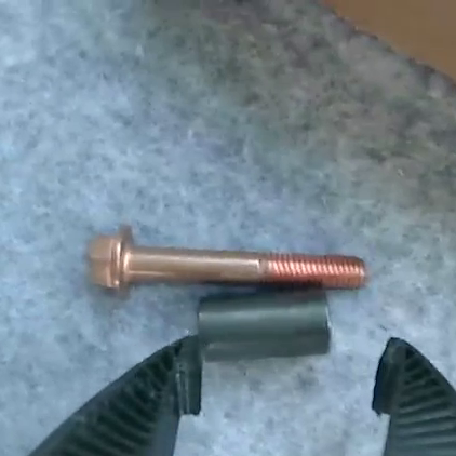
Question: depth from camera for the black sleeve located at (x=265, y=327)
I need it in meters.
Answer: Roughly 0.134 meters from the viewpoint.

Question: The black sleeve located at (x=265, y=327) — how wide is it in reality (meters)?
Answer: I'd put it at 0.018 meters.

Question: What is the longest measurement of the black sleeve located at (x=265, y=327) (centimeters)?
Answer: 3.7 centimeters or so.

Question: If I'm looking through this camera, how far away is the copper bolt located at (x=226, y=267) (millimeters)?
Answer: 136 millimeters.

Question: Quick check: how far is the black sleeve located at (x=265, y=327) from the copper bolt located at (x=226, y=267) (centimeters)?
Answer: Looks like 2.0 centimeters.

